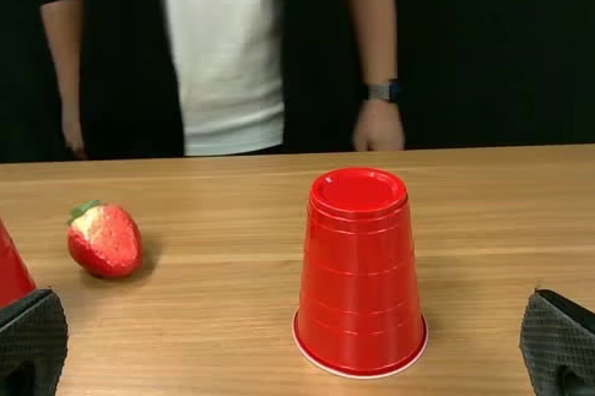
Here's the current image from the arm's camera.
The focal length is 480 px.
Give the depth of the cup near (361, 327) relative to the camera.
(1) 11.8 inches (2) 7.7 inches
1

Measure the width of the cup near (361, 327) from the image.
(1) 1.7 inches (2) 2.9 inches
2

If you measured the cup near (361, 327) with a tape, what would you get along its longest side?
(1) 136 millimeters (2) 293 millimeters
1

